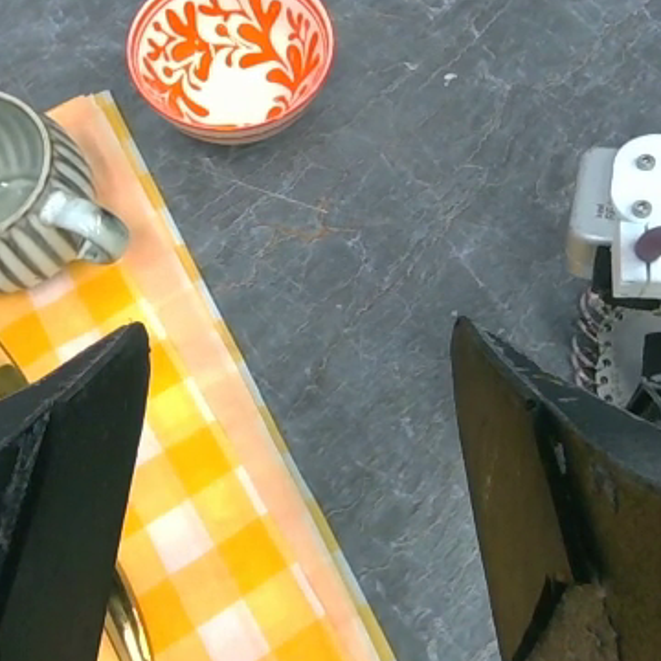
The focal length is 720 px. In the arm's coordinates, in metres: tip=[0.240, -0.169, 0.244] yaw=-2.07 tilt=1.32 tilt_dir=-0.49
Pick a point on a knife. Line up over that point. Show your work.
Knife: at (6, 377)
Spot straight below the gripper: (316, 483)
Gap right in the image ≈ -0.163 m
Gap up in the image ≈ 0.052 m
Image right, in the arm's axes = (cos(yaw), sin(yaw)) = (cos(-2.07), sin(-2.07)) = (-0.479, -0.878)
Image up, in the arm's axes = (-sin(yaw), cos(yaw)) = (0.878, -0.479)
Move = gap right * image right + gap up * image up = -0.163 * (-0.479, -0.878) + 0.052 * (0.878, -0.479) = (0.124, 0.118) m
New position = tip + move = (0.240, -0.169) + (0.124, 0.118) = (0.364, -0.051) m
Length of the move = sqrt(0.124^2 + 0.118^2) = 0.171 m
Lined up before the move (within 0.02 m)? 0.171 >= 0.02, so no
